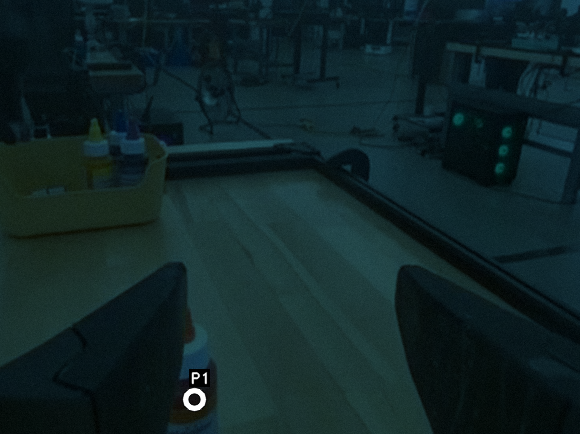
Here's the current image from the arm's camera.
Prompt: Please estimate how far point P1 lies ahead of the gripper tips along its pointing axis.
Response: approx. 9.7 cm

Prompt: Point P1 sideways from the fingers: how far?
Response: 3.5 cm to the left

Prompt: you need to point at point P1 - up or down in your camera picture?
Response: down

